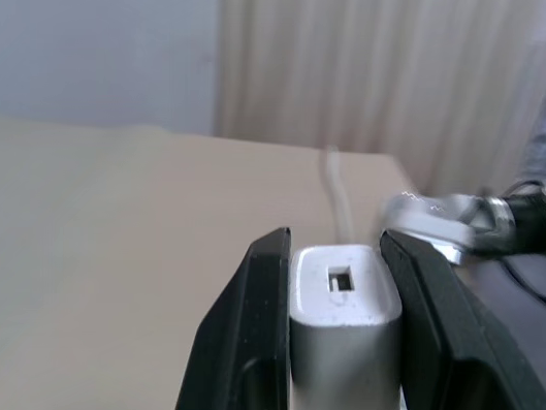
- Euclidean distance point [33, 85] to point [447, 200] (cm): 94
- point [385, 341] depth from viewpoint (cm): 7
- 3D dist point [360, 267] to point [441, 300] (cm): 2
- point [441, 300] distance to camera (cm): 7
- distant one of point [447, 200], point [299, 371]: point [447, 200]
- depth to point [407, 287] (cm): 8
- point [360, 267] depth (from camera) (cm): 9
